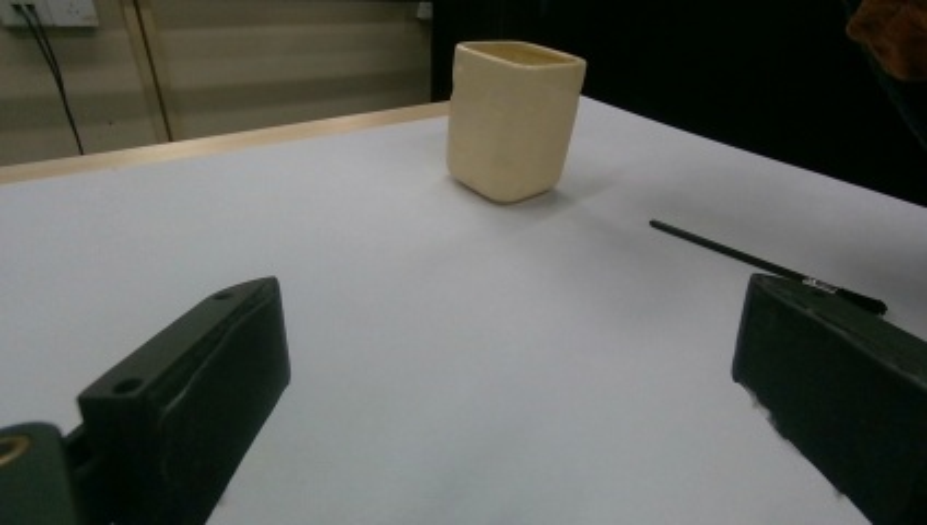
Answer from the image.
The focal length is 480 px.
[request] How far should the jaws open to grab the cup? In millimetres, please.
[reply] approximately 98 mm
